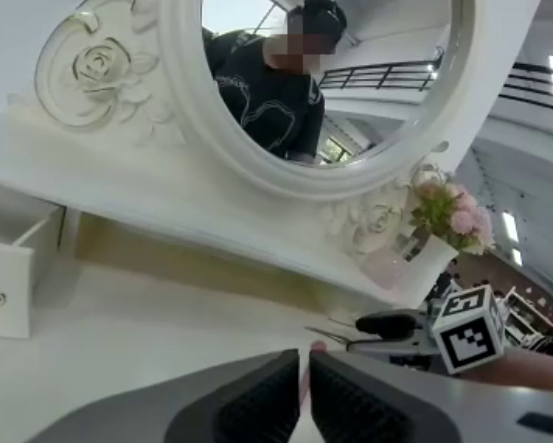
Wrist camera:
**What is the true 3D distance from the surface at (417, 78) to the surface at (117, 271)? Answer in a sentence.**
The actual distance between the surface at (417, 78) and the surface at (117, 271) is close to 5.179 meters.

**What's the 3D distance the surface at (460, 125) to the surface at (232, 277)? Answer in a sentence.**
Between the surface at (460, 125) and the surface at (232, 277), the distance is 0.572 meters.

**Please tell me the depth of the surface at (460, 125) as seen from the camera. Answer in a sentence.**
The camera is separated from the surface at (460, 125) by 0.415 meters.

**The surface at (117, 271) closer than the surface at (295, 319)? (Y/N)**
Y.

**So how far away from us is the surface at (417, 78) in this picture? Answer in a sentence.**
The camera's distance to the surface at (417, 78) comes out to 3.593 meters.

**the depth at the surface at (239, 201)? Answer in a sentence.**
From the look of it, the surface at (239, 201) is 0.352 meters from the camera.

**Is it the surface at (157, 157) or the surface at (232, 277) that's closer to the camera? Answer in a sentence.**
Between the surface at (157, 157) and the surface at (232, 277), the one more in the foreground is the surface at (157, 157).

